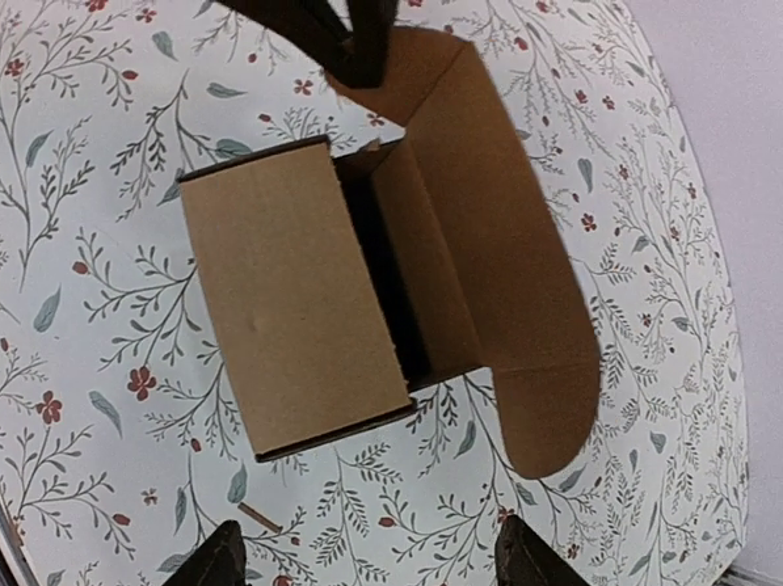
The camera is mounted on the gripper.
What is the distance that the fingertips are from the small brown strip at 245,507?
A. 32.0 centimetres
B. 56.0 centimetres
C. 18.3 centimetres
D. 10.5 centimetres
C
how far to the box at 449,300 from the fingertips
A. 10.6 centimetres
B. 17.3 centimetres
A
